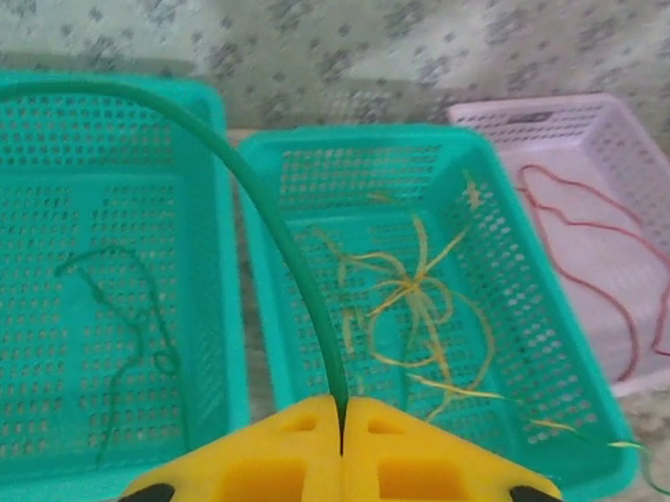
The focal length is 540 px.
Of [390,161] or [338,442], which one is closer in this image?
[338,442]

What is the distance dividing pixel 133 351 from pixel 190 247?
110 millimetres

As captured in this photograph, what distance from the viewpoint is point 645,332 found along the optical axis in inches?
23.36

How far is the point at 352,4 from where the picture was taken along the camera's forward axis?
50.7cm

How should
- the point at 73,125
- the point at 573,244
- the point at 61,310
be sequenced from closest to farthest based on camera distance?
the point at 61,310 → the point at 73,125 → the point at 573,244

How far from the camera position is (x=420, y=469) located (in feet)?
0.236

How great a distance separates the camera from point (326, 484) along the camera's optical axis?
0.064m

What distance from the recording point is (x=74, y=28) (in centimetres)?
47.9

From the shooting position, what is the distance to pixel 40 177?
1.739 ft

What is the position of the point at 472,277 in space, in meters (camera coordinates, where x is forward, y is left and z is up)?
(0.559, -0.142, -0.027)

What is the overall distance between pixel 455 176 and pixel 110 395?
15.44 inches

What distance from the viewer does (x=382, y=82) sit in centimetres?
60.2

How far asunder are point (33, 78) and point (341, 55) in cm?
29.4

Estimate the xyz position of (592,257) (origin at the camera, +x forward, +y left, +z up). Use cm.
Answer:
(63.3, -30.3, -0.7)

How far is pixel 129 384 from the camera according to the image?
1.483 ft

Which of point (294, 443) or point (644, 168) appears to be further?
point (644, 168)

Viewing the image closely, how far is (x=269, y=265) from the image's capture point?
0.428 m

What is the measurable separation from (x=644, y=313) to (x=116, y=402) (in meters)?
0.555

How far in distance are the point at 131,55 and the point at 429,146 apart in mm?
307

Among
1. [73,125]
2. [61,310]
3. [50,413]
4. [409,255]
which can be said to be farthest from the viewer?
[409,255]

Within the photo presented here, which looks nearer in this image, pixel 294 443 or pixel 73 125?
pixel 294 443

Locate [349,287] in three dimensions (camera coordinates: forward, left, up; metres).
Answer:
(0.542, -0.014, -0.036)

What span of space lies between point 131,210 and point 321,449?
1.671 ft
